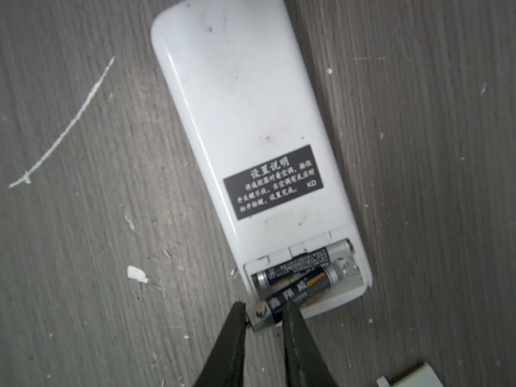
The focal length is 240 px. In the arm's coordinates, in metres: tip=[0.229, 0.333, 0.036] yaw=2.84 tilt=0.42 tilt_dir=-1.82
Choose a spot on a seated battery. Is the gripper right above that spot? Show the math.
Seated battery: pixel (294, 266)
Going straight down, the gripper lands at: (264, 314)
Gap right in the image: about 0.012 m
Gap up in the image: about 0.016 m
Image right, in the arm's axes = (cos(yaw), sin(yaw)) = (cos(2.84), sin(2.84)) = (-0.955, 0.297)
Image up, in the arm's axes = (-sin(yaw), cos(yaw)) = (-0.297, -0.955)
Move = gap right * image right + gap up * image up = 0.012 * (-0.955, 0.297) + 0.016 * (-0.297, -0.955) = (-0.016, -0.012) m
Goal = tip + move = (0.229, 0.333) + (-0.016, -0.012) = (0.213, 0.321) m
Distance to move = sqrt((-0.016)^2 + (-0.012)^2) = 0.02000 m
Lined up (within 0.02 m)? 0.02000 >= 0.02, so no
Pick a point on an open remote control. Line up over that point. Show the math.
Open remote control: pixel (236, 111)
Going straight down, the gripper lands at: (264, 314)
Gap right in the image: about -0.011 m
Gap up in the image: about 0.075 m
Image right, in the arm's axes = (cos(yaw), sin(yaw)) = (cos(2.84), sin(2.84)) = (-0.955, 0.297)
Image up, in the arm's axes = (-sin(yaw), cos(yaw)) = (-0.297, -0.955)
Move = gap right * image right + gap up * image up = -0.011 * (-0.955, 0.297) + 0.075 * (-0.297, -0.955) = (-0.012, -0.075) m
Goal = tip + move = (0.229, 0.333) + (-0.012, -0.075) = (0.217, 0.258) m
Distance to move = sqrt((-0.012)^2 + (-0.075)^2) = 0.076 m
Lined up before moving (within 0.02 m)? 0.076 >= 0.02, so no
